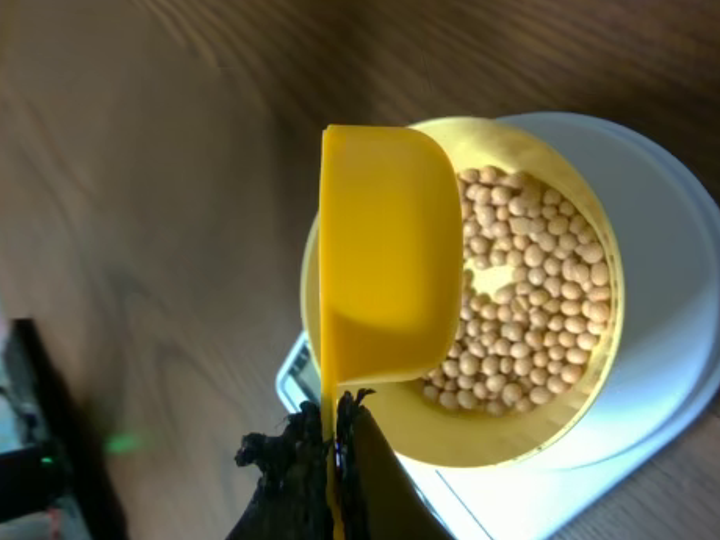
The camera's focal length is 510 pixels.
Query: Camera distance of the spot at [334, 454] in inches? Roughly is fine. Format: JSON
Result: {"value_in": 3}
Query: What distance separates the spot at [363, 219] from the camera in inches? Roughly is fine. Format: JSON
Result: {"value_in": 4}
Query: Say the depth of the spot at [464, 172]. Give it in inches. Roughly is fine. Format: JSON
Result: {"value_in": 8}
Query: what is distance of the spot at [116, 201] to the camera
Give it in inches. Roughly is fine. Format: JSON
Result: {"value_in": 18}
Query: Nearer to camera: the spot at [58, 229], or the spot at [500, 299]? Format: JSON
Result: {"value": "spot at [500, 299]"}
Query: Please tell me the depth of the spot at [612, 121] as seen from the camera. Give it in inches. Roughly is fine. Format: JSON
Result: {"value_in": 9}
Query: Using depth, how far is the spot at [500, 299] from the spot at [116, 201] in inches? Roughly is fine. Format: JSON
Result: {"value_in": 16}
